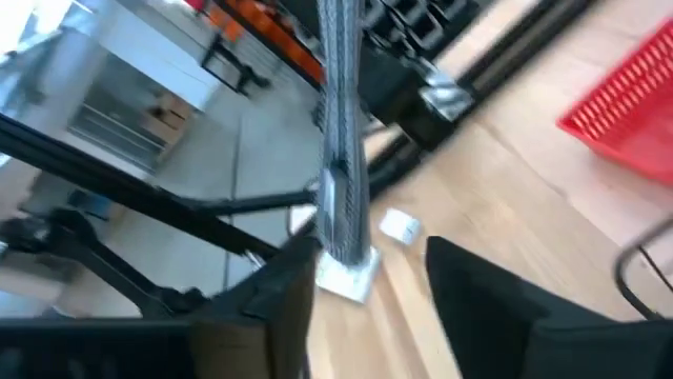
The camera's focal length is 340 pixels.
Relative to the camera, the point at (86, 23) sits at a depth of 428.6 cm.
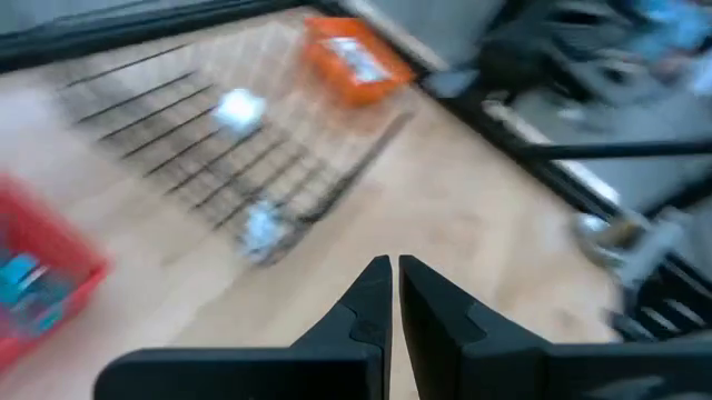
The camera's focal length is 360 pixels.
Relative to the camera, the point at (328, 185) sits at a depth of 43.2 cm.
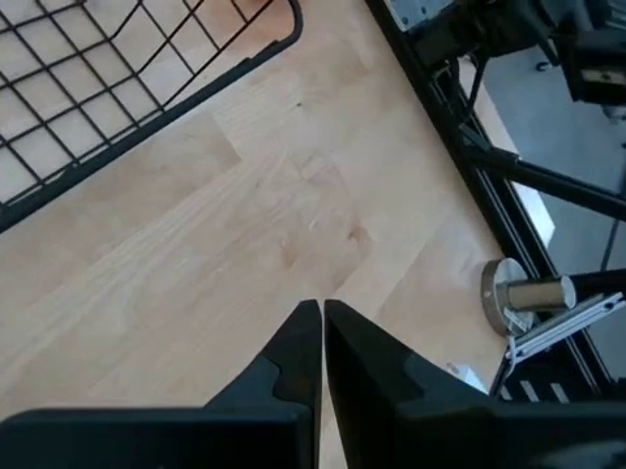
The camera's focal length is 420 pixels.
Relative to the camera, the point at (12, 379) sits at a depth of 21.1 cm.
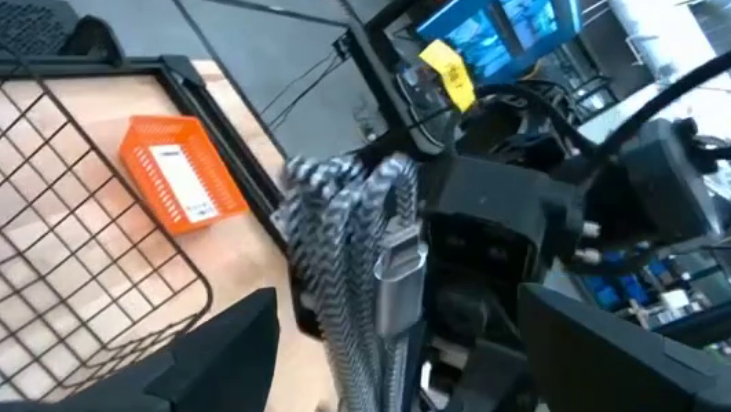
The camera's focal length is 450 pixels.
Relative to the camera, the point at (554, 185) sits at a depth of 18.4 cm.
